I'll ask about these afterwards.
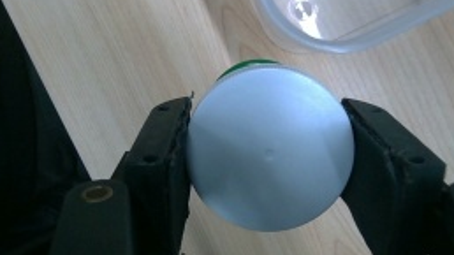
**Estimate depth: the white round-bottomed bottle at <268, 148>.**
Approximately 8.7 centimetres.

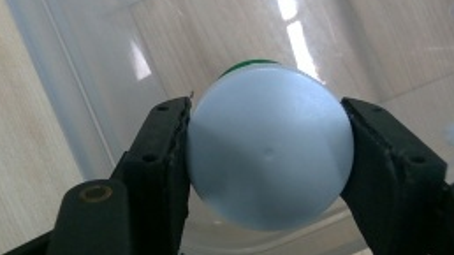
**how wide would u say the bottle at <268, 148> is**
Maybe 3.8 centimetres.

